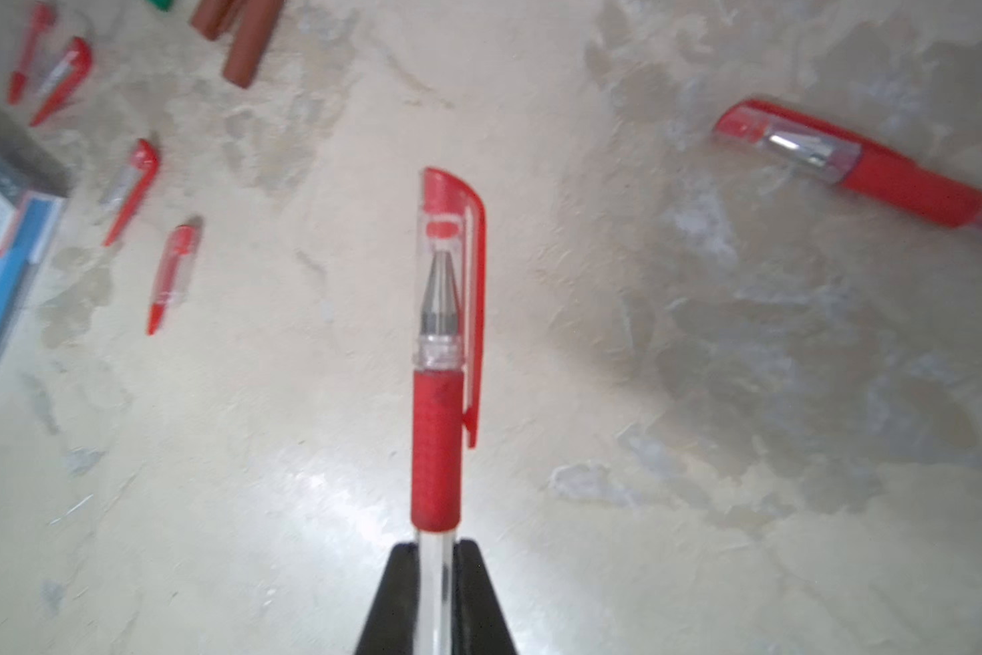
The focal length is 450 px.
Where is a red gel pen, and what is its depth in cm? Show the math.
Location: (180, 246)
Opposite edges: (158, 329), (186, 224)
Size in the image = sqrt((186 - 158)^2 + (329 - 224)^2) = 109 px
Real size: about 5.1 cm
Depth = focal length * real size / size in the image = 450 * 5.1 / 109 = 21.1 cm
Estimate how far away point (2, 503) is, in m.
0.251
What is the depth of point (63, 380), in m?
0.237
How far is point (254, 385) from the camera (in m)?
0.200
